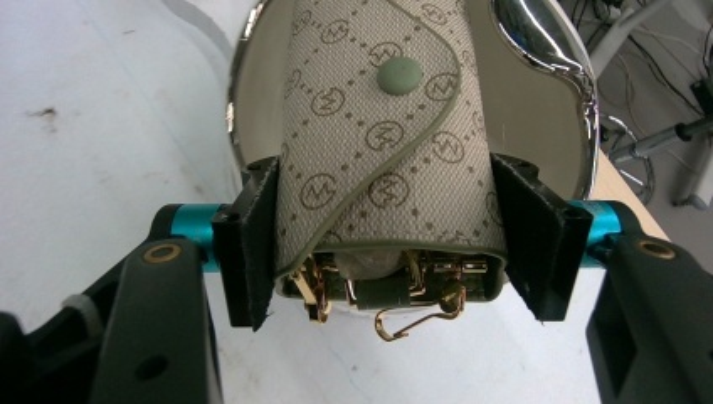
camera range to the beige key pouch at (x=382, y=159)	0.090 m
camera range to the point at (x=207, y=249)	0.083 m
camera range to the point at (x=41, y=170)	0.156 m
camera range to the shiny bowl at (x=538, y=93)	0.121 m
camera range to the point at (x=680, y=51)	1.726 m
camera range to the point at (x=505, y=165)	0.096 m
